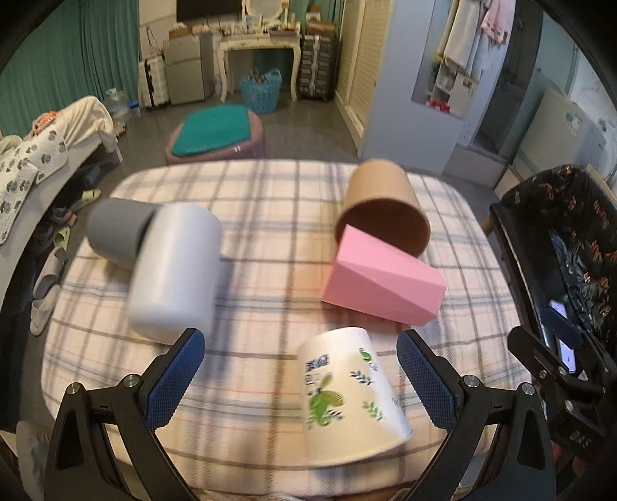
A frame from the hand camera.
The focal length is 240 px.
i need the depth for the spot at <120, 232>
161 millimetres
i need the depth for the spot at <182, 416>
142 millimetres
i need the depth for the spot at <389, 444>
87 millimetres
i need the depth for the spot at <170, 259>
147 millimetres
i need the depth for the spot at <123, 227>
162 millimetres
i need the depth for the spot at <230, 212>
266 millimetres
